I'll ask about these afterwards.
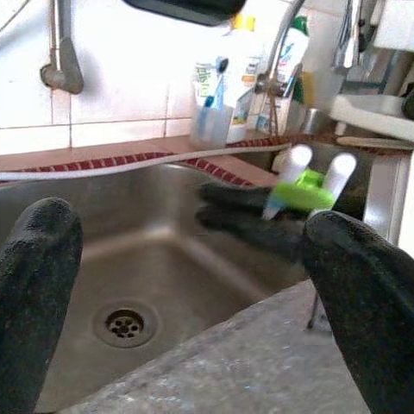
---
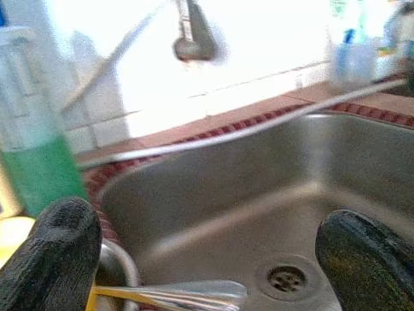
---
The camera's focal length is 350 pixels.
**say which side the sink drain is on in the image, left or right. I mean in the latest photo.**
Right

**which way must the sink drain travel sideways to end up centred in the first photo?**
Right

